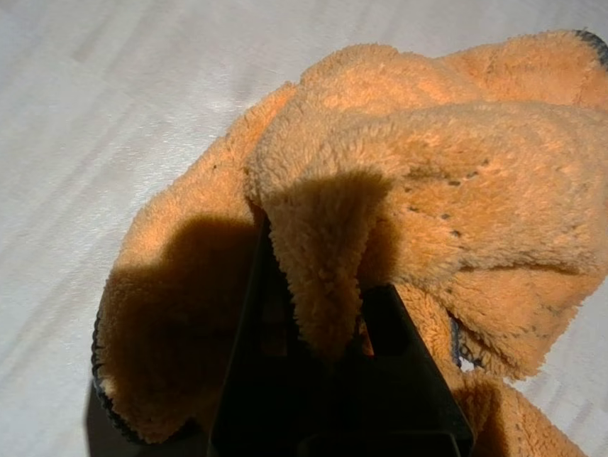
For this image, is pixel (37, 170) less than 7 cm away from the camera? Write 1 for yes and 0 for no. 0
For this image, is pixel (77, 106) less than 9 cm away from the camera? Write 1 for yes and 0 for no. 0
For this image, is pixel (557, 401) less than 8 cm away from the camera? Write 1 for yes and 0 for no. 0
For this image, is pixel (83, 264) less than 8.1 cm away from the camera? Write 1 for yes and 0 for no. 0
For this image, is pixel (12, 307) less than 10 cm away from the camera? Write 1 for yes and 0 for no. 0
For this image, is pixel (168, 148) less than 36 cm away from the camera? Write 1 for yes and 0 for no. 1
